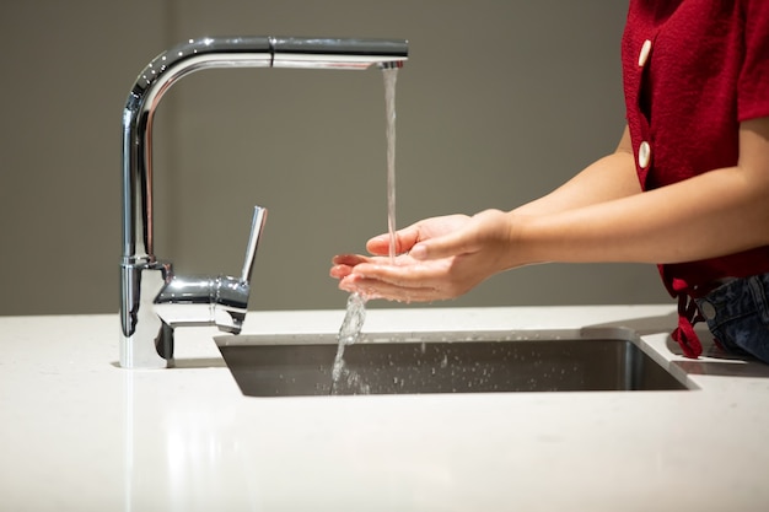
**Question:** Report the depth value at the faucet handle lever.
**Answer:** It's 161 cm away.

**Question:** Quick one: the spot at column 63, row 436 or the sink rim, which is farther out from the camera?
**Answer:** The sink rim is deeper.

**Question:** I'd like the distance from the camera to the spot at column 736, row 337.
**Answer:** 162 cm or so.

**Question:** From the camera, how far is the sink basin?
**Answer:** 176 cm or so.

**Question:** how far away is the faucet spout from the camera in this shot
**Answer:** Approximately 159 cm.

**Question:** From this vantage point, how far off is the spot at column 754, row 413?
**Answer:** Depth: 148 cm.

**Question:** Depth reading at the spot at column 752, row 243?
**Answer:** 157 cm from the camera.

